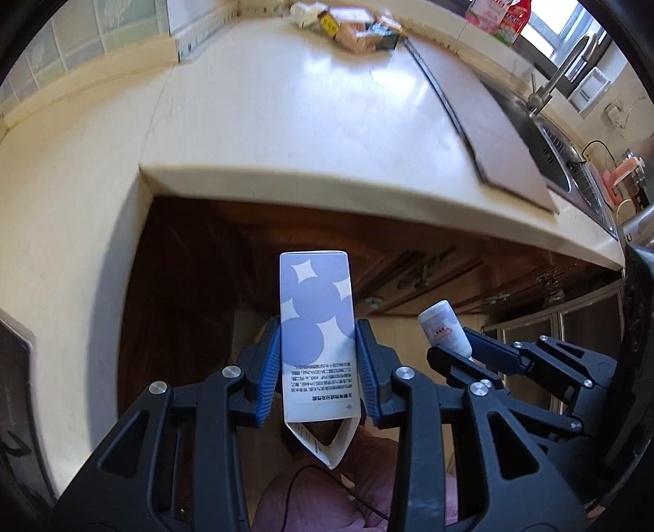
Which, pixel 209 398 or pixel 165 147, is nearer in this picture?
pixel 209 398

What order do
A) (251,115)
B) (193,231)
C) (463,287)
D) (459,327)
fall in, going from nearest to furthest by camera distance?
(459,327) < (251,115) < (193,231) < (463,287)

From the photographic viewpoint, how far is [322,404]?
0.104 m

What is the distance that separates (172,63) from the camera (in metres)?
0.204

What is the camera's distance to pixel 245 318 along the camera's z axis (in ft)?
2.690

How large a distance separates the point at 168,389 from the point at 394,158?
0.222 metres

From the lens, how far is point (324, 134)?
197mm

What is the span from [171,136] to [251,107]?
76 millimetres

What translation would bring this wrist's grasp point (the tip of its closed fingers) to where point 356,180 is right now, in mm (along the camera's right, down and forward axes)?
(26, -93, 54)

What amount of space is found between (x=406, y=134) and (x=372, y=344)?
0.671 ft

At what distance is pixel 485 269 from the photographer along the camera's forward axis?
381 millimetres

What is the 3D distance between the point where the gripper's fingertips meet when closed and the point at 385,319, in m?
0.847

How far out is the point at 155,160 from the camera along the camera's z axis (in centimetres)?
16.0

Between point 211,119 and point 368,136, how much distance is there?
141 mm

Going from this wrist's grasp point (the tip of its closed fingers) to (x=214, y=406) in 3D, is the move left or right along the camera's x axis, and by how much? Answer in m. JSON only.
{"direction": "left", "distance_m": 0.032}

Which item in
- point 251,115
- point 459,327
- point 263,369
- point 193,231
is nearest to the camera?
point 263,369

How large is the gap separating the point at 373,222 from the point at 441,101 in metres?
0.217

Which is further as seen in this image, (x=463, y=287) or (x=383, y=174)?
(x=463, y=287)

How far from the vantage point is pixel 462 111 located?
264 mm

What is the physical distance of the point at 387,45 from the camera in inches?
11.11

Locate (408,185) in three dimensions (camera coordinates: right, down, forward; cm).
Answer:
(7.1, -5.9, 19.5)

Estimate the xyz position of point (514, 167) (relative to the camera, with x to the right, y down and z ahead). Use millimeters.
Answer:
(253, -118, 247)

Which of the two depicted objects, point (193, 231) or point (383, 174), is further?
point (193, 231)

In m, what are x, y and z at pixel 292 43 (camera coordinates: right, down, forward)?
(-0.042, -0.302, 0.261)

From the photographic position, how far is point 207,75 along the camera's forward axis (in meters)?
0.205

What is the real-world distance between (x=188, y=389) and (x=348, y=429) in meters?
0.080

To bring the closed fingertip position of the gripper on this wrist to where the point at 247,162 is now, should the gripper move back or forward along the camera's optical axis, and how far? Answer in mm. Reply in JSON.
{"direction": "forward", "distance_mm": 43}
